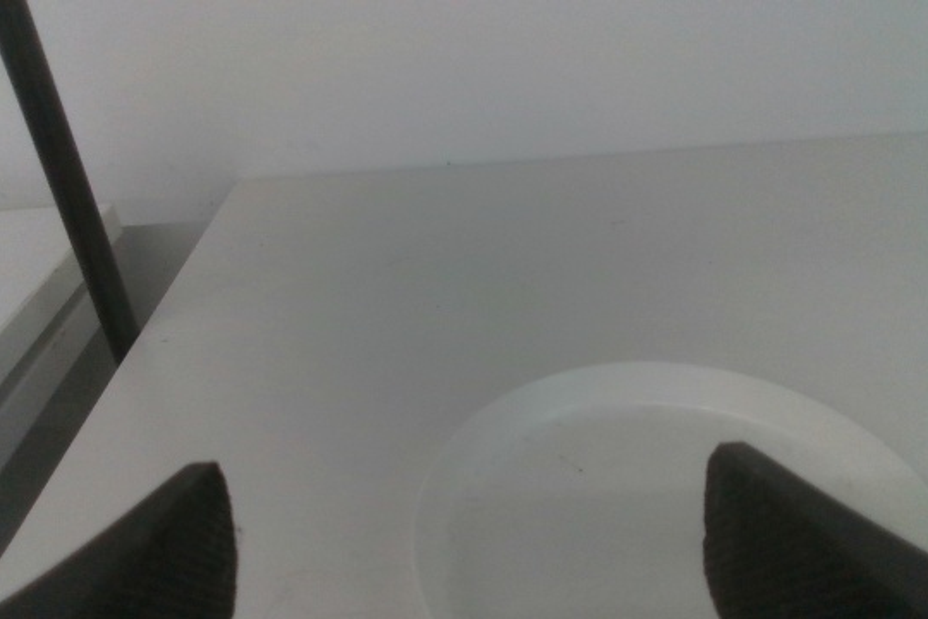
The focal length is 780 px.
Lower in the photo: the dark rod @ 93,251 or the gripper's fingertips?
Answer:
the gripper's fingertips
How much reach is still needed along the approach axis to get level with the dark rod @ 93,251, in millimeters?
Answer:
296 mm
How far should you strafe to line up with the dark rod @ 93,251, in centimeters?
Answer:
19.1 cm to the left
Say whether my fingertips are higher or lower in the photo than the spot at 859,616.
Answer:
higher
